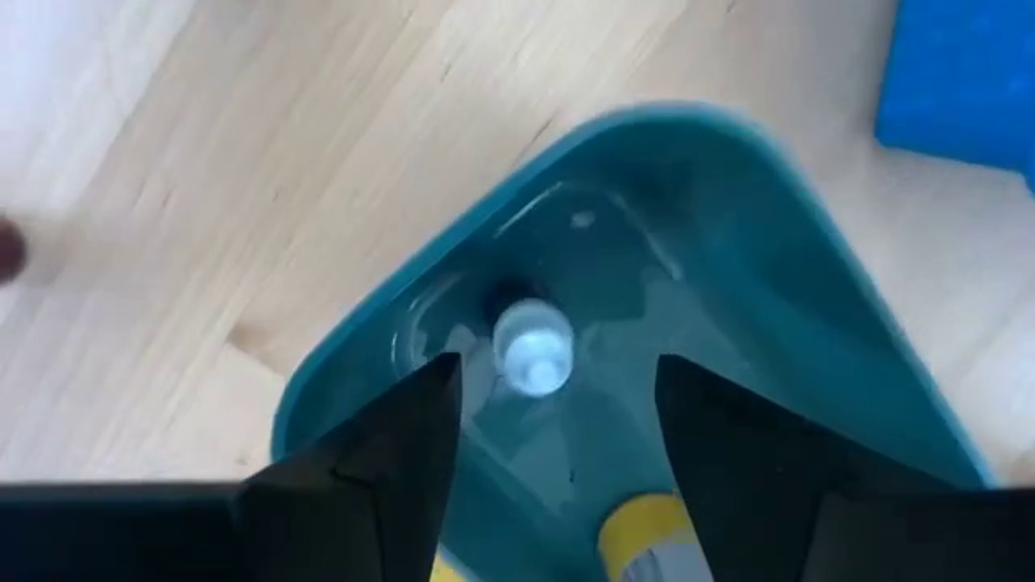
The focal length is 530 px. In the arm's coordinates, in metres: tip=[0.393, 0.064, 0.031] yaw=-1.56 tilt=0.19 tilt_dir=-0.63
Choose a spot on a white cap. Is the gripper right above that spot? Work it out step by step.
White cap: at (531, 350)
Spot straight below the gripper: (565, 378)
Error right in the image ≈ -0.008 m
Error up in the image ≈ 0.008 m
Image right, in the arm's axes = (cos(yaw), sin(yaw)) = (cos(-1.56), sin(-1.56)) = (0.011, -1.000)
Image up, in the arm's axes = (-sin(yaw), cos(yaw)) = (1.000, 0.011)
Move = error right × image right + error up × image up = -0.008 × (0.011, -1.000) + 0.008 × (1.000, 0.011) = (0.008, 0.008) m
Goal = tip + move = (0.393, 0.064) + (0.008, 0.008) = (0.401, 0.072) m
Length of the move = √(0.008² + 0.008²) = 0.011 m
Lined up (within 0.02 m)? 0.011 < 0.02, so yes
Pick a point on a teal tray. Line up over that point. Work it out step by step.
Teal tray: at (777, 277)
Spot straight below the gripper: (565, 378)
Error right in the image ≈ 0.047 m
Error up in the image ≈ 0.019 m
Image right, in the arm's axes = (cos(yaw), sin(yaw)) = (cos(-1.56), sin(-1.56)) = (0.011, -1.000)
Image up, in the arm's axes = (-sin(yaw), cos(yaw)) = (1.000, 0.011)
Move = error right × image right + error up × image up = 0.047 × (0.011, -1.000) + 0.019 × (1.000, 0.011) = (0.020, -0.047) m
Goal = tip + move = (0.393, 0.064) + (0.020, -0.047) = (0.413, 0.017) m
Length of the move = √(0.020² + (-0.047)²) = 0.051 m
Already lined up (within 0.02 m)? 0.051 ≥ 0.02, so no
